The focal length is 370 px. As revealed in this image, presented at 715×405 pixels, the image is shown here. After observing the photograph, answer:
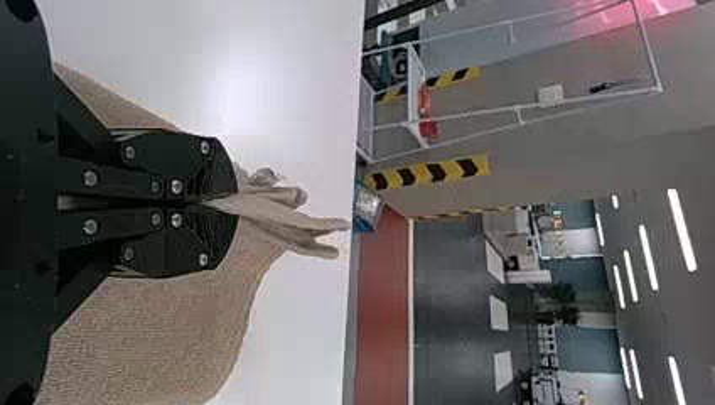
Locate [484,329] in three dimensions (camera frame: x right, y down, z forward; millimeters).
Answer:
(1804, 1909, 5402)

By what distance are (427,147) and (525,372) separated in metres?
8.465

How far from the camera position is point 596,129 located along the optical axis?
6.013 ft

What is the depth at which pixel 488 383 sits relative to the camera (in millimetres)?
5135

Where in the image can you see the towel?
[161, 328]

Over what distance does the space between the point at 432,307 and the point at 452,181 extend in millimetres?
1721

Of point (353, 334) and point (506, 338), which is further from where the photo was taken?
point (506, 338)

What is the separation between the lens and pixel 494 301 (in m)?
6.470

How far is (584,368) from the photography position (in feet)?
36.574

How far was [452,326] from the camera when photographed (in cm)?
404.4

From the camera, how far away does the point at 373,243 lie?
2.585 meters

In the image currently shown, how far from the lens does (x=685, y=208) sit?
4.776 metres

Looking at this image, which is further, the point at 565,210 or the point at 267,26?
the point at 565,210

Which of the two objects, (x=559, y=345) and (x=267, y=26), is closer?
(x=267, y=26)

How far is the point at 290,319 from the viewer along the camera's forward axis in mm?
420

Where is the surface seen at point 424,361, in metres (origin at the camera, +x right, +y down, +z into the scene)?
(0.529, 1.393, 3.158)

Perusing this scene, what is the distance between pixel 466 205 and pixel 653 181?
1.098 m

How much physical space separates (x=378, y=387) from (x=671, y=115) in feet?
7.294
